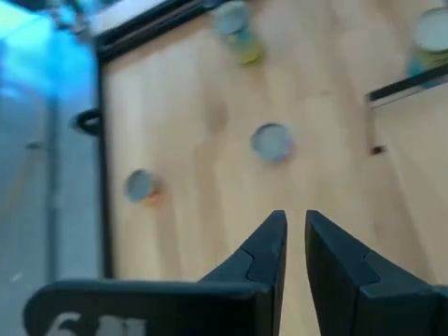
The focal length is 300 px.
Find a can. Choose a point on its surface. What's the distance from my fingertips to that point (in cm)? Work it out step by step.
Where the fingertips would meet: pixel (293, 223), depth ≈ 11.0 cm
Can: pixel (232, 27), depth ≈ 51.7 cm
Ahead = object depth − fingertip depth = 51.7 − 11.0 = 40.7 cm
Right of the fingertips ≈ -6.7 cm
Down from the fingertips ≈ -26.6 cm
Total distance = √(ahead² + right² + down²) = √(40.7² + (-6.7)² + (-26.6)²) = 49.1 cm
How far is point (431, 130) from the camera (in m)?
0.316
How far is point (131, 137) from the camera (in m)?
0.653
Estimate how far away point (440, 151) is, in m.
0.308
